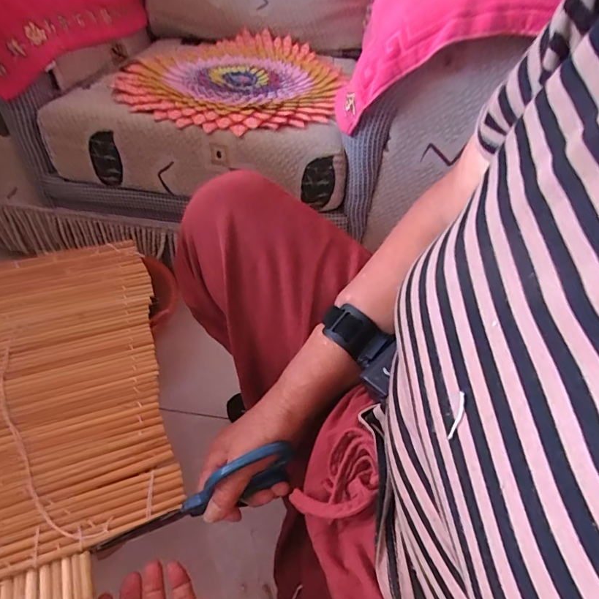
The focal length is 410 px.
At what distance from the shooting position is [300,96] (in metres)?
0.769

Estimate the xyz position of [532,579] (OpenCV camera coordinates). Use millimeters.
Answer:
(77, 93, 137)

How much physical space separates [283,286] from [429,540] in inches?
9.91

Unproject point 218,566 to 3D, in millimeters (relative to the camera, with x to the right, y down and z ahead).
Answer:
(-108, 355, 548)

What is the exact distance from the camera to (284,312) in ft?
1.347

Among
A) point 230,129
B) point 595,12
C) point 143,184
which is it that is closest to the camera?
point 595,12

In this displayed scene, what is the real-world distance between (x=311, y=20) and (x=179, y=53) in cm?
32.0

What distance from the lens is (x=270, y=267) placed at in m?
0.407

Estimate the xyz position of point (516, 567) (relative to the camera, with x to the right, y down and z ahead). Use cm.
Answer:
(7.5, 9.3, 14.2)

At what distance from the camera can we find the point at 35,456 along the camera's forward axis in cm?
38.6

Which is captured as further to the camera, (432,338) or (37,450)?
(37,450)

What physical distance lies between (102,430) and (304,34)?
930 millimetres

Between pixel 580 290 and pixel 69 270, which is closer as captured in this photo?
pixel 580 290

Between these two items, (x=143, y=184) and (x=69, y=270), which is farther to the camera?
(x=143, y=184)

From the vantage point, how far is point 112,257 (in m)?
0.588

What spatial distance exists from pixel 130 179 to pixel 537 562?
30.18 inches

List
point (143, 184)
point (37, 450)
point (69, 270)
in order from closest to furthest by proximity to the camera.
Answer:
1. point (37, 450)
2. point (69, 270)
3. point (143, 184)

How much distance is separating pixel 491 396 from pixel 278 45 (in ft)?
3.251

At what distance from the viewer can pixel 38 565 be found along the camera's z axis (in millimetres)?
331

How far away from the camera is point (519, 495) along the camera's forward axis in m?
0.149

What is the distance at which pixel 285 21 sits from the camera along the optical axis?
0.923m

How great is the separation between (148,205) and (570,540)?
77.7 centimetres

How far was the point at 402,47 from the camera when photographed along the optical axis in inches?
20.96
